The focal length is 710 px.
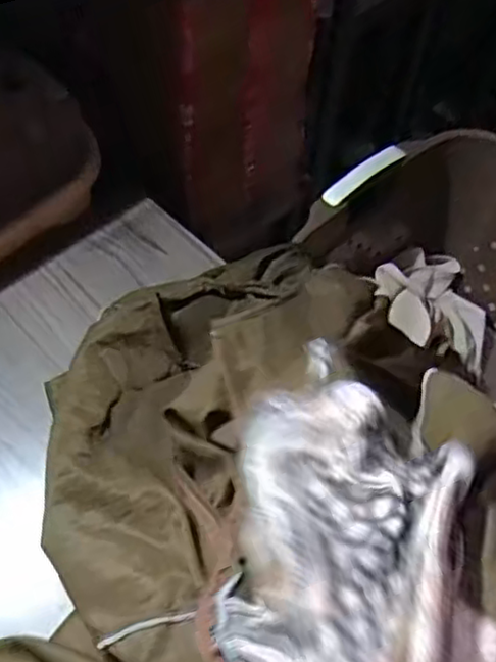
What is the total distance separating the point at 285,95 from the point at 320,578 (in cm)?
71.4

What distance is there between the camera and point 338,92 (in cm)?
112.4

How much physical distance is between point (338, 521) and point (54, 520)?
25.5 centimetres

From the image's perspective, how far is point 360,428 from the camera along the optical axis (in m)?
0.425

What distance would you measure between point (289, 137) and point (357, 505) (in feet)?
2.303

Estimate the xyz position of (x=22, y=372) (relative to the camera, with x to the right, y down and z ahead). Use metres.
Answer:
(-0.219, 0.040, 0.685)

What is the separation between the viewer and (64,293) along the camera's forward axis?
741mm

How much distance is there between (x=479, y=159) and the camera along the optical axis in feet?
3.097

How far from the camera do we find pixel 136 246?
78.6cm

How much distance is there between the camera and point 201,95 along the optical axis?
80.8 centimetres

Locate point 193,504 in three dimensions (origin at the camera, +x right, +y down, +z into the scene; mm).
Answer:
(-44, 139, 560)

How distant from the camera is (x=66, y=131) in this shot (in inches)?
33.68

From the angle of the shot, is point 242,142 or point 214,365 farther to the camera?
point 242,142

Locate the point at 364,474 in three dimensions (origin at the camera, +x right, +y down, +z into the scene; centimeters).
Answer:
(6.8, 8.3, 40.8)

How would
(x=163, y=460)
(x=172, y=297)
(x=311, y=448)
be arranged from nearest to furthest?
1. (x=311, y=448)
2. (x=163, y=460)
3. (x=172, y=297)

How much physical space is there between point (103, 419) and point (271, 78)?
0.500 meters

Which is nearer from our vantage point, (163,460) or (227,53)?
(163,460)

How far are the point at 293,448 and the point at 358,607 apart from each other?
0.107 metres

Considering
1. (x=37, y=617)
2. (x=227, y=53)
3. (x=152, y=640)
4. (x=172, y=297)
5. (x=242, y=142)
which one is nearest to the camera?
(x=152, y=640)

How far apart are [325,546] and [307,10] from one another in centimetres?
68.6

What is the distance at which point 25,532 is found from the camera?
1.950 ft

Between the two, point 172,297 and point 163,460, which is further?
point 172,297

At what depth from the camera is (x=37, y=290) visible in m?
0.741
